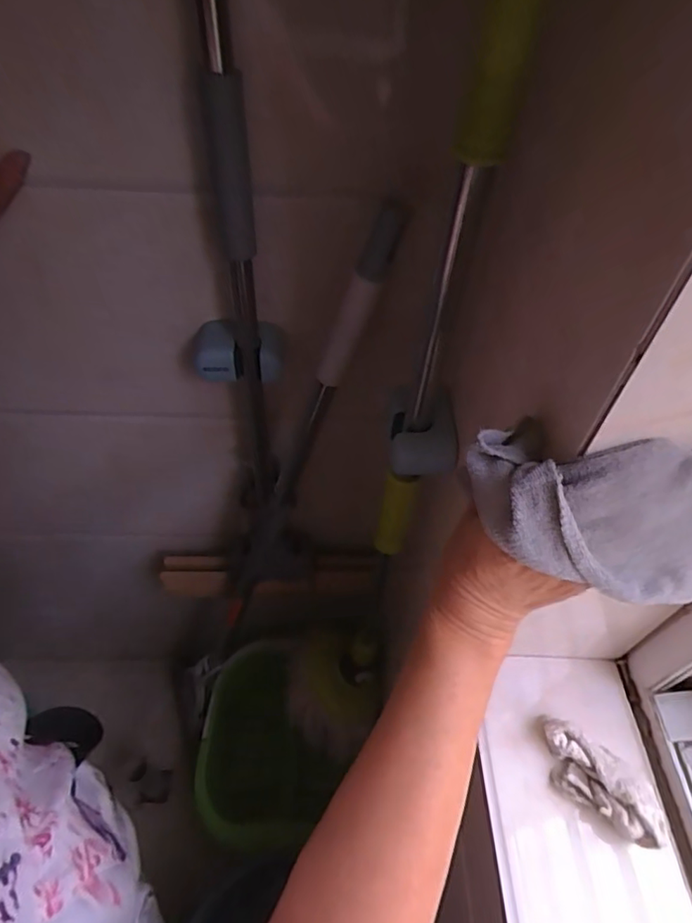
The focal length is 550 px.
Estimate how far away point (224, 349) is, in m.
0.599
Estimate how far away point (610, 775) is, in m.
0.371
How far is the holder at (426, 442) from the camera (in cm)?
51.2
